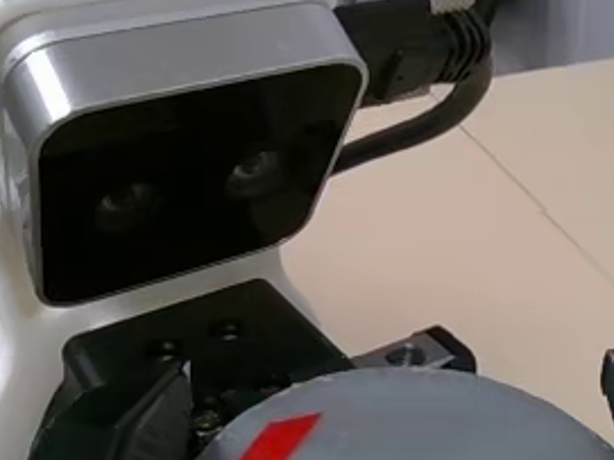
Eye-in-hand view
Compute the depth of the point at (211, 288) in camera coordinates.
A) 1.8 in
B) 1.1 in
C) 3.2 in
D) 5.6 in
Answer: D
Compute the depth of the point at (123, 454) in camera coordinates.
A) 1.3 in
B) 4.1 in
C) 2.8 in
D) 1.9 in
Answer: C
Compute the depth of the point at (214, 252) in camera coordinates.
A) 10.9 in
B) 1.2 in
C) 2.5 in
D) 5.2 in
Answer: D
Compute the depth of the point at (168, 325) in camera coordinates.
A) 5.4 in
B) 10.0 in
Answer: A
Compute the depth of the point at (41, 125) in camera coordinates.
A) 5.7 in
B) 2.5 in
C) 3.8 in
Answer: C
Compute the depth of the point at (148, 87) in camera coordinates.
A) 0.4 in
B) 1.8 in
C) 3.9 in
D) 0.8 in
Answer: C
